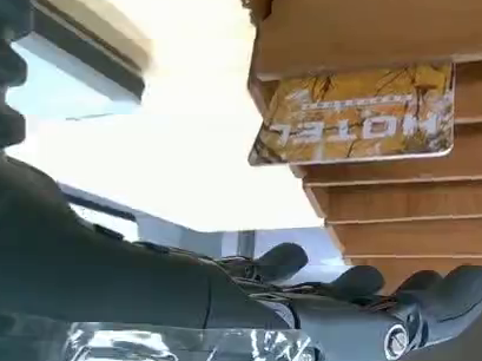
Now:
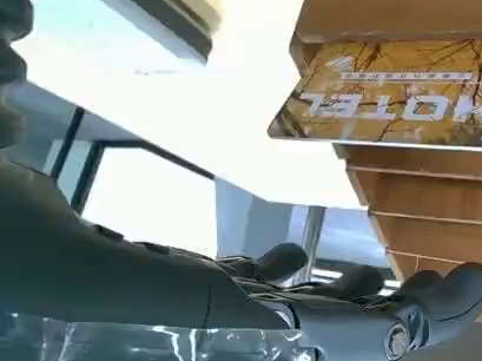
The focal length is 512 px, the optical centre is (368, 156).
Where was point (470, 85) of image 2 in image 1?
[412, 104]
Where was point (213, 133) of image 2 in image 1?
[144, 170]
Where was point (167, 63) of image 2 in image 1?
[101, 106]
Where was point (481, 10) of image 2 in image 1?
[410, 42]
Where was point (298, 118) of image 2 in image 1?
[273, 146]
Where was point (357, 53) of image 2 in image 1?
[311, 86]
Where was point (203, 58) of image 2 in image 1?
[137, 98]
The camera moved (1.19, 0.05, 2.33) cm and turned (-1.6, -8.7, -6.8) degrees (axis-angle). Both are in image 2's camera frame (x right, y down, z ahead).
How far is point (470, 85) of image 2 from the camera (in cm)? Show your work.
In image 1: (412, 104)
Lens distortion: small
Without the rotation = (412, 104) rotated by (1.6, 8.7, 6.8) degrees = (499, 98)
Disparity in x = 499 - 470 = 29 px
Pixels from centre = 499 - 368 = 131 px
Depth = (focal length * move right - pixels from centre * move ahead) / disparity = (512 * 1.19 - 131 * 2.33) / 29 = (609.28 - 305.23) / 29 = 304.05 / 29 = 10.5 cm
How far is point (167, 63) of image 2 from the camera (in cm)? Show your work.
In image 1: (101, 106)
Lens distortion: small
Without the rotation = (101, 106) rotated by (1.6, 8.7, 6.8) degrees = (200, 70)
Disparity in x = 200 - 167 = 33 px
Pixels from centre = 200 - 368 = -168 px
Depth = (focal length * move right - pixels from centre * move ahead) / disparity = (512 * 1.19 - (-168) * 2.33) / 33 = (609.28 - (-391.44)) / 33 = 1000.72 / 33 = 30.3 cm
